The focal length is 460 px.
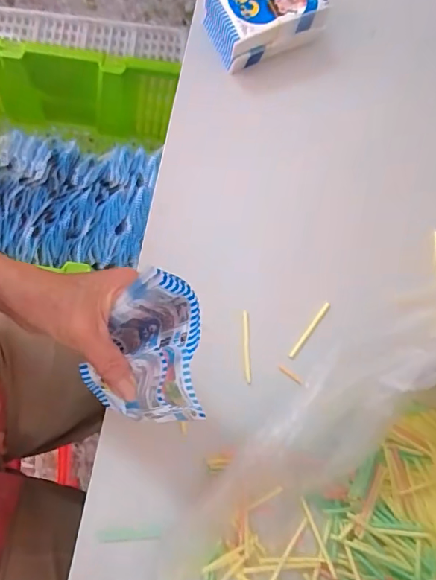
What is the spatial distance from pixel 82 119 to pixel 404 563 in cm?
74.3

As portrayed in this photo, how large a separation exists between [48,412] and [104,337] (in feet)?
0.902

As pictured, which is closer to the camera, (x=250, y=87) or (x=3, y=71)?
(x=250, y=87)

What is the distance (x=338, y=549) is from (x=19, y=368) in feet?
1.180

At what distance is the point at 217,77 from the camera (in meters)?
0.497

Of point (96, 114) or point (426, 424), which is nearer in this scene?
point (426, 424)

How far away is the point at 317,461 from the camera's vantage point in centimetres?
39.6

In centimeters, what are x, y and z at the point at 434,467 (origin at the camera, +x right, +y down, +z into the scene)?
(17.2, 14.7, 41.7)

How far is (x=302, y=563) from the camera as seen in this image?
399mm

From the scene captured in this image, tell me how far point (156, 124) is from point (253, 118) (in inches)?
13.06

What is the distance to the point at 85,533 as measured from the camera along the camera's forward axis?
1.248 ft

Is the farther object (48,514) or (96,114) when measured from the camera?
(96,114)

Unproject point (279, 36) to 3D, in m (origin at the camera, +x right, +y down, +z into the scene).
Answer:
(0.054, -0.251, 0.480)

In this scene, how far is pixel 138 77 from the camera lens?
69.6cm

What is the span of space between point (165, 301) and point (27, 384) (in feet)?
0.965

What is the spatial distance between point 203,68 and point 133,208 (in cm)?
27.3

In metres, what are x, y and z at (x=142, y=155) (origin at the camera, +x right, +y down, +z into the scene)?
(-0.128, -0.217, 0.739)

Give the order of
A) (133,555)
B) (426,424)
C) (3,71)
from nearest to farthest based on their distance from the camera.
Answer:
(133,555) < (426,424) < (3,71)

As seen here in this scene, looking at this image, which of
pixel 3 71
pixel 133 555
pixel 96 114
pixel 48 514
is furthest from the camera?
pixel 96 114

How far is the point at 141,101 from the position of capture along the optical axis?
74.2cm

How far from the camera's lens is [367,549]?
408 millimetres

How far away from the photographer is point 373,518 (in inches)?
16.28

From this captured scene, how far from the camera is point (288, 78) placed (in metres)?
0.504
